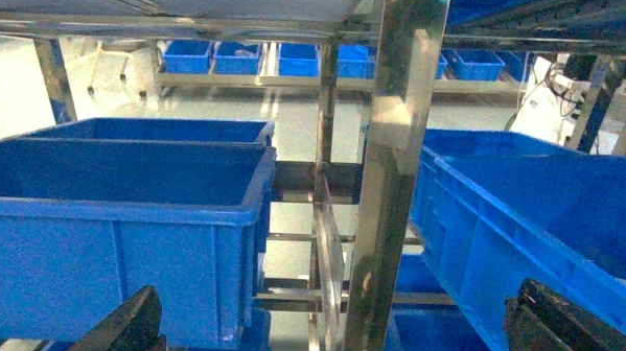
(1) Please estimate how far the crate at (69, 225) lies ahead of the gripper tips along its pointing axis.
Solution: About 0.273 m, forward only.
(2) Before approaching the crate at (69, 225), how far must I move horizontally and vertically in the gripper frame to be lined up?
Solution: Go 0.233 m left and 0.157 m down.
